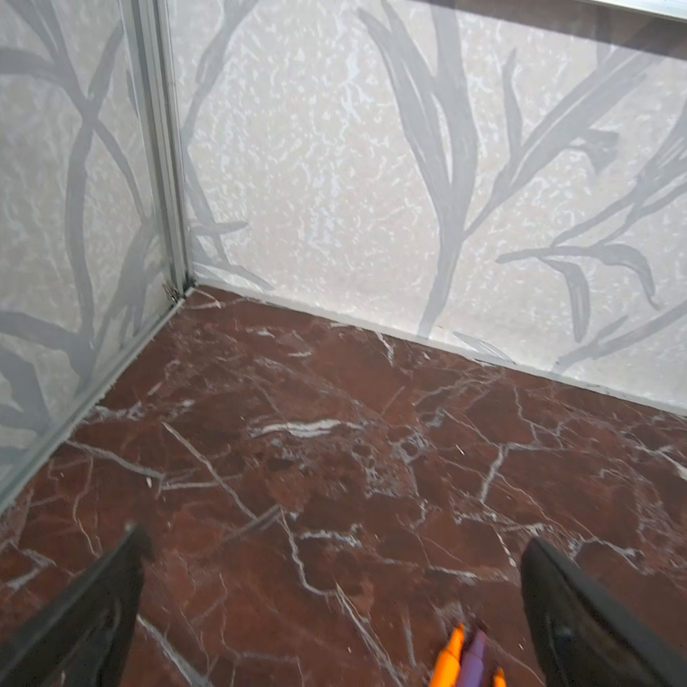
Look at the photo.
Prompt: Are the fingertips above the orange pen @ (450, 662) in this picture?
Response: yes

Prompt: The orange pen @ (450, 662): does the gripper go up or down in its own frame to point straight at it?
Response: down

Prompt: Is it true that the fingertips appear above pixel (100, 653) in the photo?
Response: yes

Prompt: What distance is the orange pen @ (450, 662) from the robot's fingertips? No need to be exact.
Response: 0.27 meters

